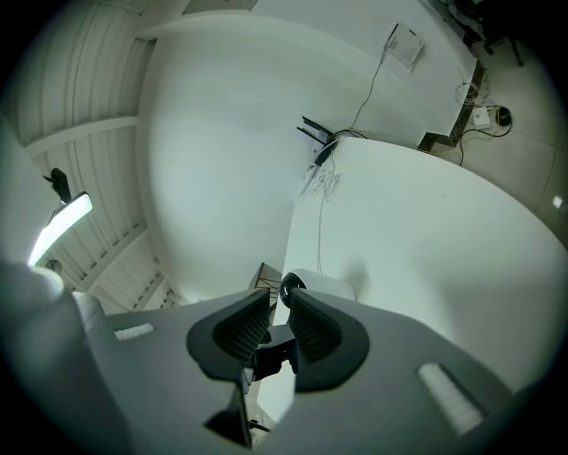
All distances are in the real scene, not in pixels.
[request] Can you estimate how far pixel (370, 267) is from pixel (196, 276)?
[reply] Approximately 270.2 cm.
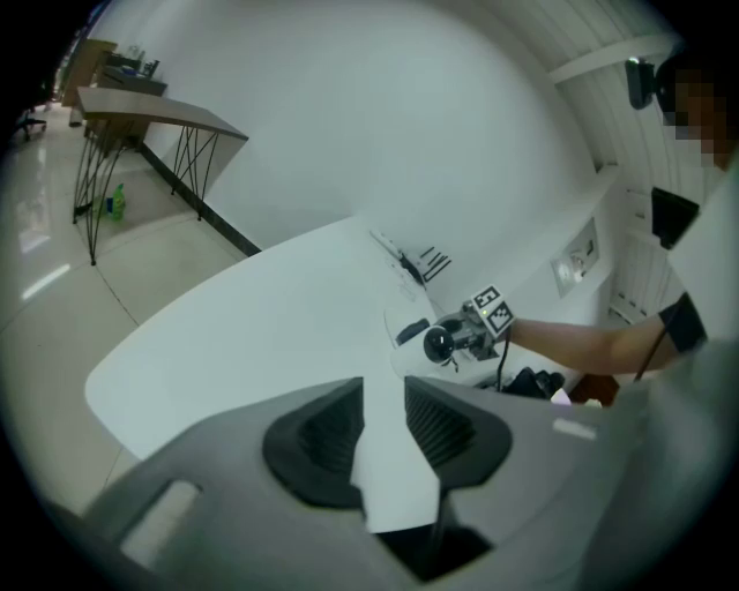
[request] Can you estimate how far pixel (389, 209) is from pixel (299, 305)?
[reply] Approximately 97.9 cm.
